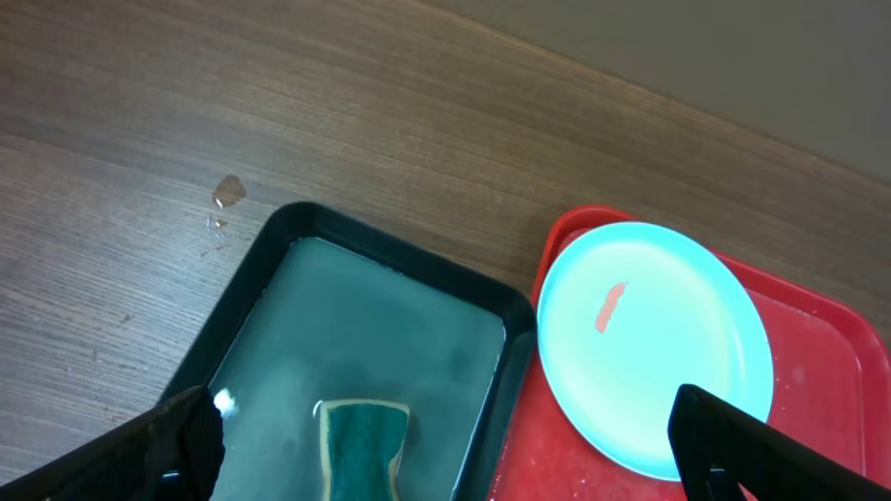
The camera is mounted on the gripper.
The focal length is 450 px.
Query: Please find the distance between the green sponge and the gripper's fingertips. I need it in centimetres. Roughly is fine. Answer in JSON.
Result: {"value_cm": 20}
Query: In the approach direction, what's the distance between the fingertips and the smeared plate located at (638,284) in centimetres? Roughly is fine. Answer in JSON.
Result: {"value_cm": 24}
